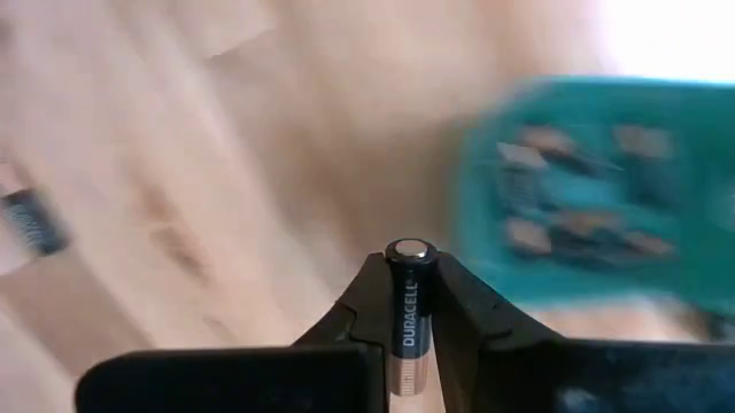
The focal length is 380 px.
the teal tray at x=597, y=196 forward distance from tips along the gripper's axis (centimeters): 11
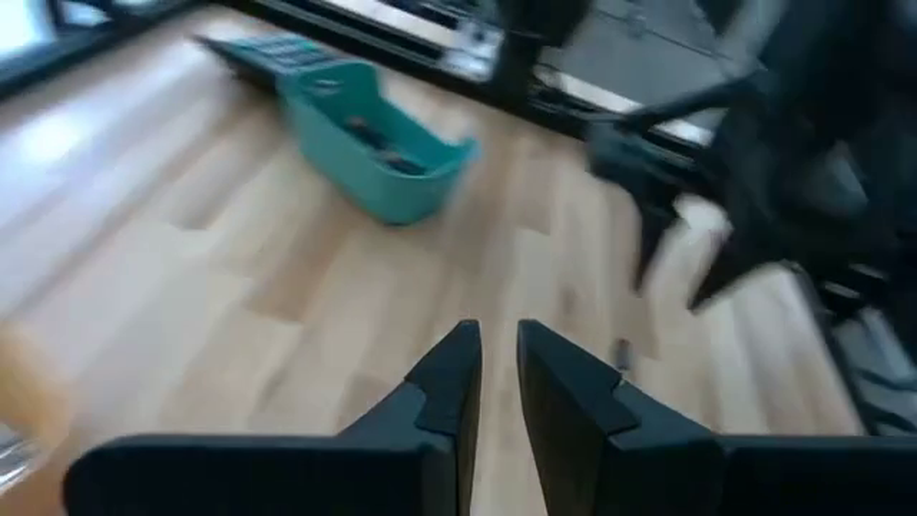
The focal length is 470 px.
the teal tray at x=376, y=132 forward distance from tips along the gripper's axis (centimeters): 35
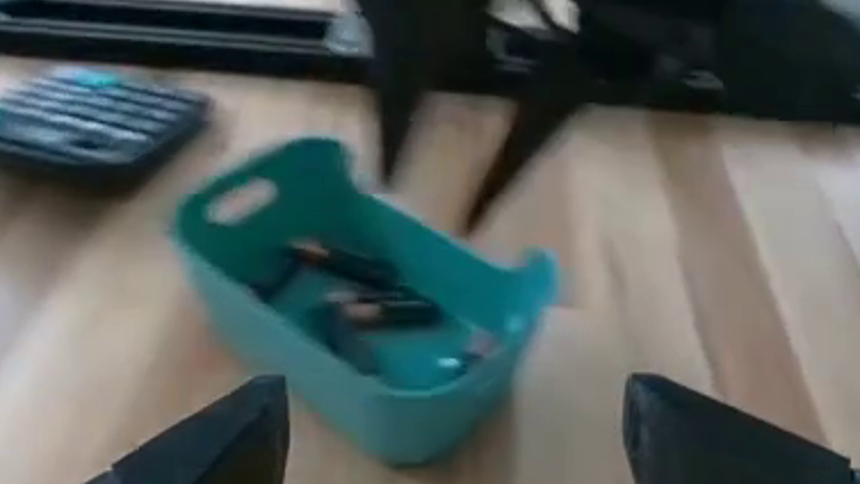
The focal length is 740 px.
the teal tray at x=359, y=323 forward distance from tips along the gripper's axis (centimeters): 22
